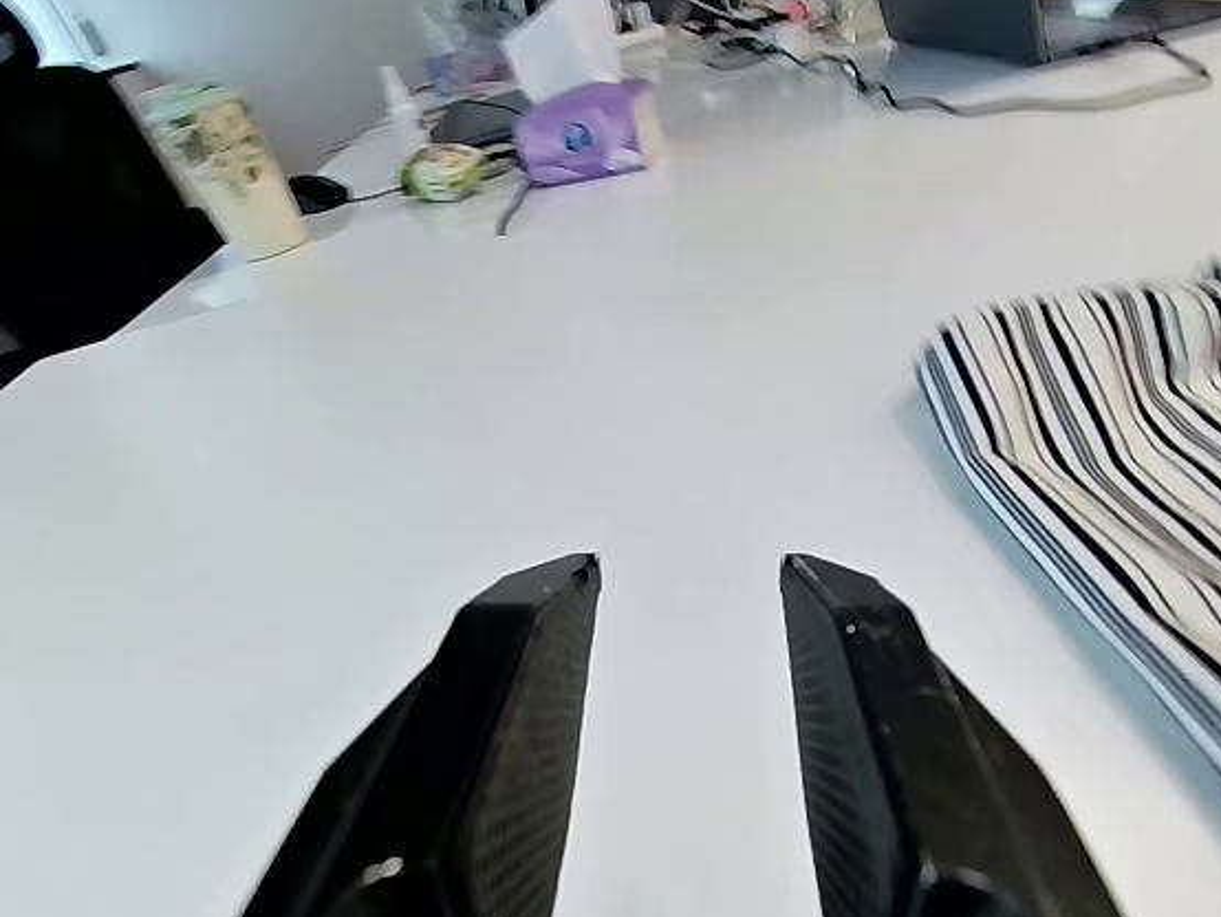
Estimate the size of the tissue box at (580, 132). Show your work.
Physical span: about 13.5 cm
Edges: (516, 145), (655, 119)
Apparent span = sqrt((655 - 516)^2 + (145 - 119)^2) = 141 px
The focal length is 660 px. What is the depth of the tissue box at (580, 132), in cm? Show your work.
Distance = focal length * physical span / apparent span = 660 * 13.5 / 141 = 63.2 cm
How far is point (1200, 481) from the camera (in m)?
0.22
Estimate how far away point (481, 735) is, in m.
0.06
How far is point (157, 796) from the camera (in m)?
0.22
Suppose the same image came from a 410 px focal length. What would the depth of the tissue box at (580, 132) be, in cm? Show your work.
Distance = focal length * physical span / apparent span = 410 * 13.5 / 141 = 39.3 cm
